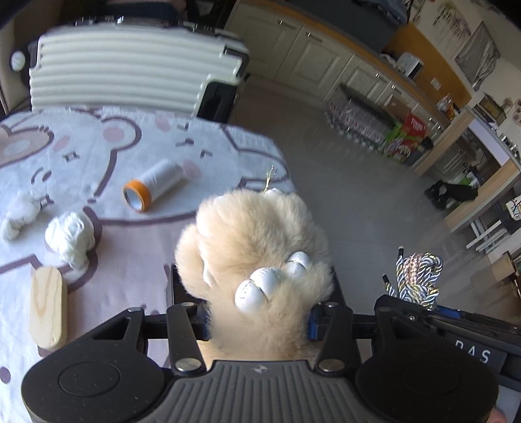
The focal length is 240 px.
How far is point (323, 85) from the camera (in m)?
1.206
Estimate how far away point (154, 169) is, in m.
0.306
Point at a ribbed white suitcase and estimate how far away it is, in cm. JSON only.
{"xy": [187, 69], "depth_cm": 37.3}
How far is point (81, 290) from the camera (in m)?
0.218
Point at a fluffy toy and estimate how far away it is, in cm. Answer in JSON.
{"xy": [252, 256], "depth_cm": 10.9}
